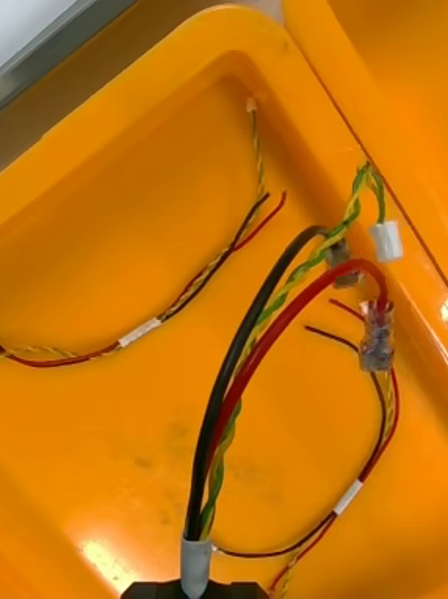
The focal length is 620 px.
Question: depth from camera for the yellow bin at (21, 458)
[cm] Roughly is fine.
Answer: 34 centimetres

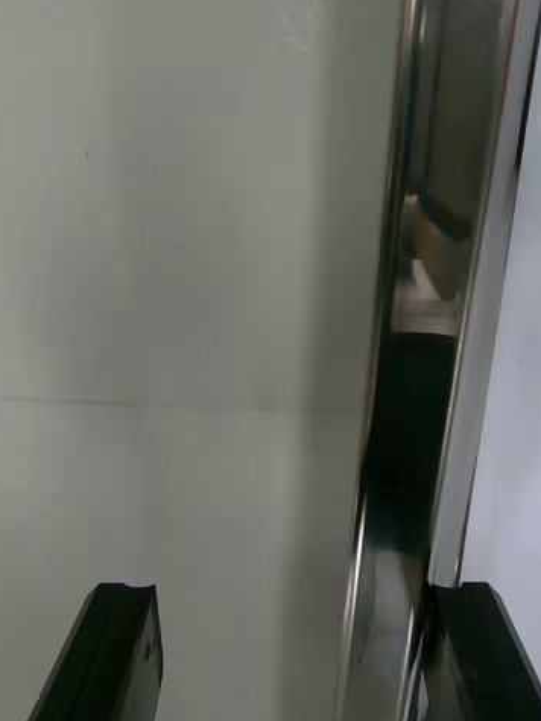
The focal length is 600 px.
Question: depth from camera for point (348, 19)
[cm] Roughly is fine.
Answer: 9 centimetres

